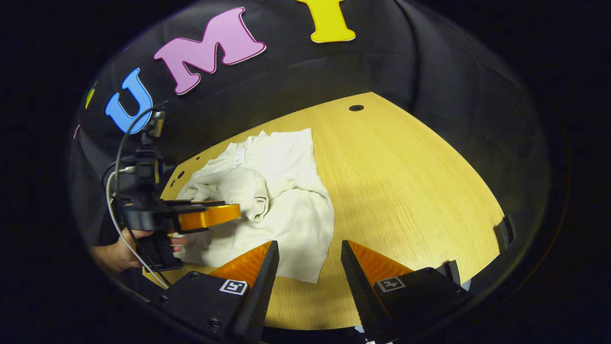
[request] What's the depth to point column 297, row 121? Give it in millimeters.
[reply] 556 millimeters
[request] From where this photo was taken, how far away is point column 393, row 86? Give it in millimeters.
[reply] 534 millimeters
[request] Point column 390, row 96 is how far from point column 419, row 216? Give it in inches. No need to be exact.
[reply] 25 inches
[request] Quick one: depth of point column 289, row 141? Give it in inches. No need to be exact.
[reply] 18 inches
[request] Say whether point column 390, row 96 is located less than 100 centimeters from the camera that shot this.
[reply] yes
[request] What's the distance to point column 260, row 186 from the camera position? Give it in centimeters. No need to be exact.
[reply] 30 centimeters
